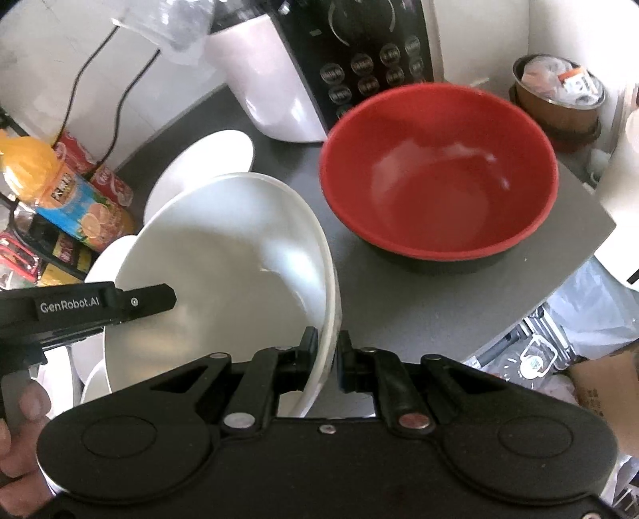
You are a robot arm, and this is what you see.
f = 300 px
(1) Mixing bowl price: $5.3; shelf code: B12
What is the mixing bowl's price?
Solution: $5.3
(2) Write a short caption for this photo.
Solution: A robot gripper reaches toward a white bowl beside a red one on a grey counter.
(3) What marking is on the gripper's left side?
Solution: It has the word "GenRobotAI" printed in white letters.
(4) In terms of distance to the camera, which is greater: the spot at pixel (295, 274) or the red bowl at (439, 180)? Reply in plain English.
Solution: The red bowl at (439, 180), I'd say.
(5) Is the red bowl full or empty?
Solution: The red bowl is empty.
(6) Which one is more in the foreground, the spot at pixel (330, 105) or the spot at pixel (211, 256)? Reply in plain English.
Solution: The spot at pixel (211, 256) is closest.
